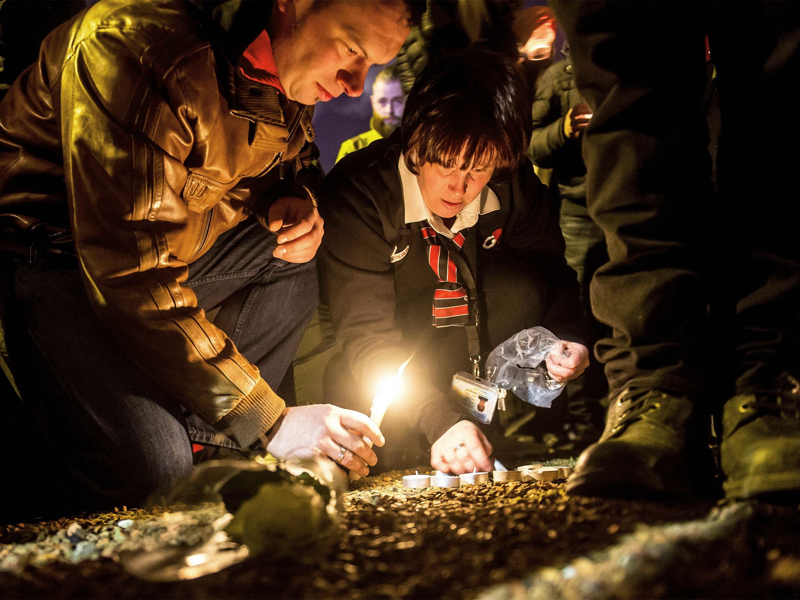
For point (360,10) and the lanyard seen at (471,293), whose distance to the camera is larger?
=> The lanyard seen at (471,293), it's more distant.
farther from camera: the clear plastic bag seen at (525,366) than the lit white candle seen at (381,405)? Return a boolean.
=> true
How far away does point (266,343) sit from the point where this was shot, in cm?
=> 99.9 cm from the camera.
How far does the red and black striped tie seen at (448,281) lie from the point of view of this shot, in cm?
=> Close to 105.1 cm.
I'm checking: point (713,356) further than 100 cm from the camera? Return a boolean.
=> false
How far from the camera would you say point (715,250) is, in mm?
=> Approximately 660 mm.
